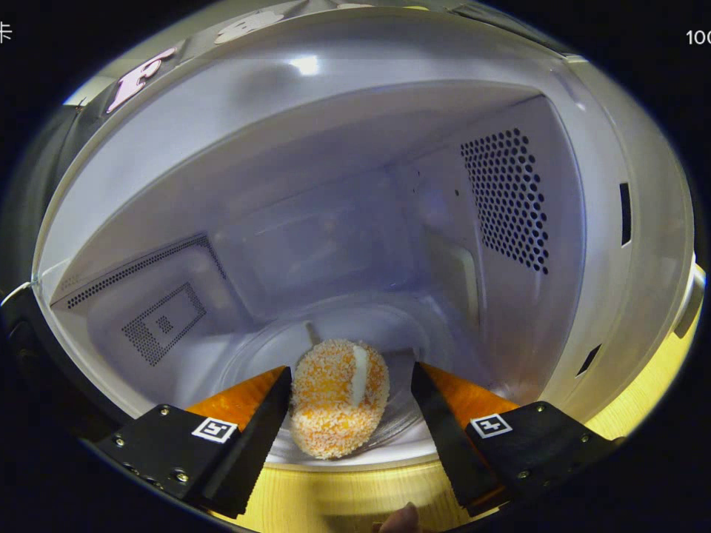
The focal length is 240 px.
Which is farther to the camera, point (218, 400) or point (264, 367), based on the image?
point (264, 367)

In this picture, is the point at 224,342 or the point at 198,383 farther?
the point at 224,342

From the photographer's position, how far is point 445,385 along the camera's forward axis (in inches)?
4.10

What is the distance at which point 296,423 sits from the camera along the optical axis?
0.10 m

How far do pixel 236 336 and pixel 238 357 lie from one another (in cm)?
4.1

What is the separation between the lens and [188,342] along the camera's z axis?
0.20m

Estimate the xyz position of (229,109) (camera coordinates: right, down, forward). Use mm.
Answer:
(-50, -72, 64)

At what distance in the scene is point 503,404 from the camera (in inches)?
2.99

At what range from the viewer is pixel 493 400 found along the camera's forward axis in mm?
82

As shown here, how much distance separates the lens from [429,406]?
0.10 metres

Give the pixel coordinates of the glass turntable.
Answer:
[259,349]

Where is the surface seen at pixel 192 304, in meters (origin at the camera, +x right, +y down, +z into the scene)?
(-0.192, 0.050, 0.228)

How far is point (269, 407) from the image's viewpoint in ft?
0.29

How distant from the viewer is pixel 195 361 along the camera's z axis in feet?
0.61

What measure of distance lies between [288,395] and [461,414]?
97 millimetres

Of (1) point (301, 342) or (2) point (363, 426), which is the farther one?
(1) point (301, 342)

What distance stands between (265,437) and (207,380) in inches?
5.89

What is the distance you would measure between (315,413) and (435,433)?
63mm
